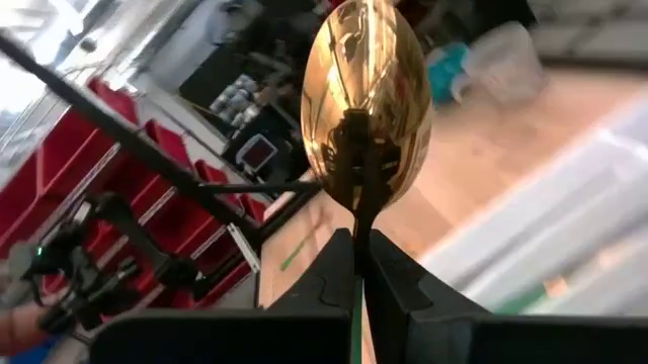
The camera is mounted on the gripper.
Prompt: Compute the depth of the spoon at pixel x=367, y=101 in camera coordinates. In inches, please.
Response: 3.4 inches

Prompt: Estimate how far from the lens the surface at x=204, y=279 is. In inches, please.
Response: 38.6 inches

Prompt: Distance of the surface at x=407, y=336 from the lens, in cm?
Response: 6.1 centimetres

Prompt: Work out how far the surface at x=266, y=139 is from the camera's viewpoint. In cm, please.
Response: 292.4 centimetres

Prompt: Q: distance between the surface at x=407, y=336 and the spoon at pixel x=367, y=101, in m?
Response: 0.056 metres

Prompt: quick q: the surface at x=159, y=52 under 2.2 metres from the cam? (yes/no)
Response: no

